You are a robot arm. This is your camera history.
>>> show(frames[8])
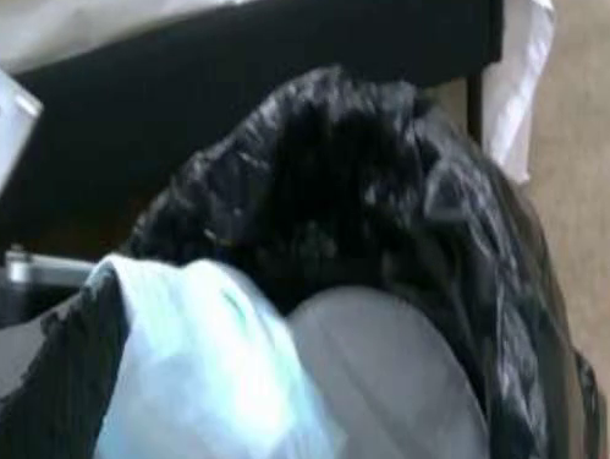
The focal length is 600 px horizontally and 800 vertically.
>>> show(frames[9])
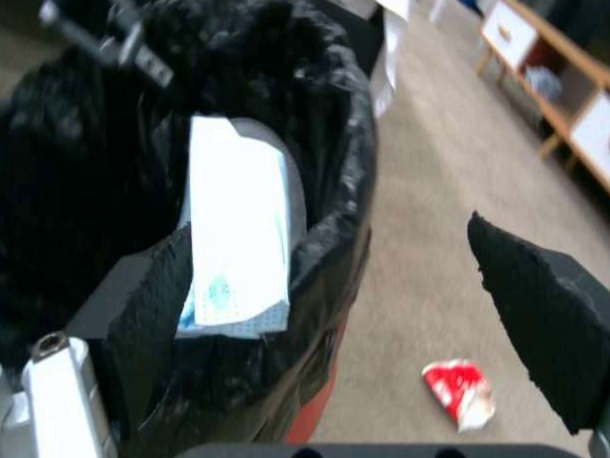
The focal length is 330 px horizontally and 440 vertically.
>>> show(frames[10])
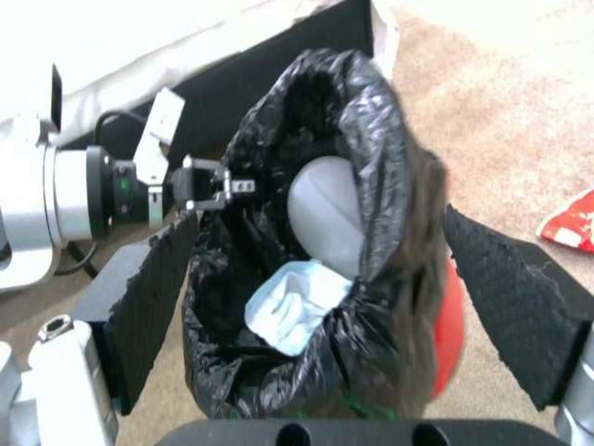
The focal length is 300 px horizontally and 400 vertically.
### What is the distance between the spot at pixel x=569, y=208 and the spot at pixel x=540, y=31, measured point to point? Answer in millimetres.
733 millimetres

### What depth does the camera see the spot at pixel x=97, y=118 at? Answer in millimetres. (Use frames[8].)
805 millimetres

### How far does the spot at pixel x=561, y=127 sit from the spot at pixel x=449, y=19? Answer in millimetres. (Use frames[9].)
1811 millimetres

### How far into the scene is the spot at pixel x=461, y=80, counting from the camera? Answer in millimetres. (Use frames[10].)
1052 millimetres

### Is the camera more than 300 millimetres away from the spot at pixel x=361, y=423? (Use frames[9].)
Yep

